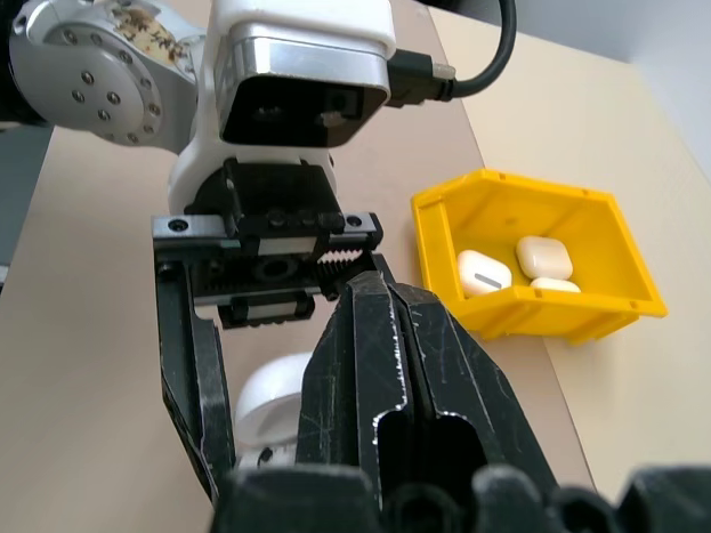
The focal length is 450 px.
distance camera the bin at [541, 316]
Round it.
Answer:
It's about 33cm away.
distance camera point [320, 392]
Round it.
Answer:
It's about 6cm away.
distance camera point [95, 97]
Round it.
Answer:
It's about 20cm away.
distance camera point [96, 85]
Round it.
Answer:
It's about 19cm away.
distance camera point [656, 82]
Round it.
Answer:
It's about 74cm away.
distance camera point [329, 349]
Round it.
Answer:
It's about 7cm away.
